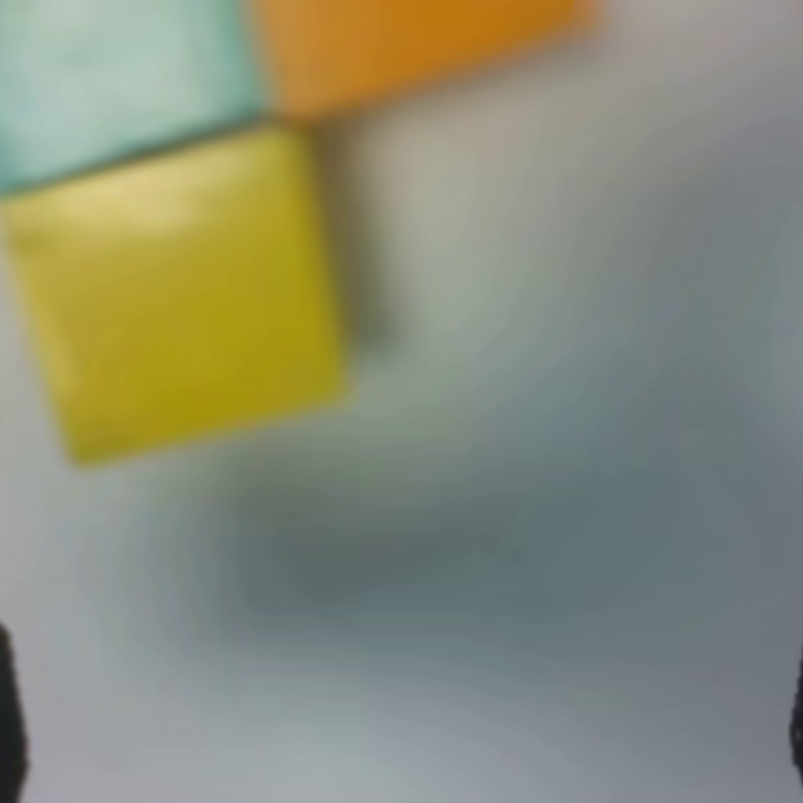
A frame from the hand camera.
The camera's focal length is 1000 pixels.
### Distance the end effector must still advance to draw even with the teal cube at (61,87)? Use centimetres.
3.1 centimetres

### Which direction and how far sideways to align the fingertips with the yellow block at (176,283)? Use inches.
1.1 inches left

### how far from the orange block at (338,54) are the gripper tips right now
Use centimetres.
7.6 centimetres

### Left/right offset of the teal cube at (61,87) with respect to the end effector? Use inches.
1.6 inches left

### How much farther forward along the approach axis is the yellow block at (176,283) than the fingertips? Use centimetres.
2.9 centimetres

